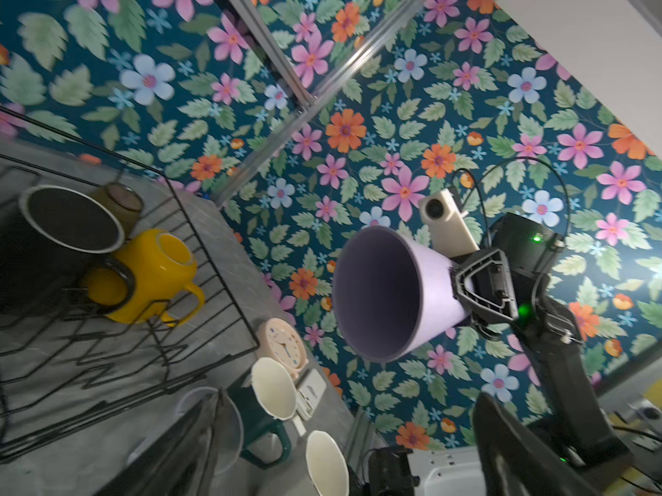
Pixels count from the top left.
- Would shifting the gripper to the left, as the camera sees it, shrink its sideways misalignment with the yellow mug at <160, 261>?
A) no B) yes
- B
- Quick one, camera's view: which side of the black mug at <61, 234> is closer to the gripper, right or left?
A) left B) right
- B
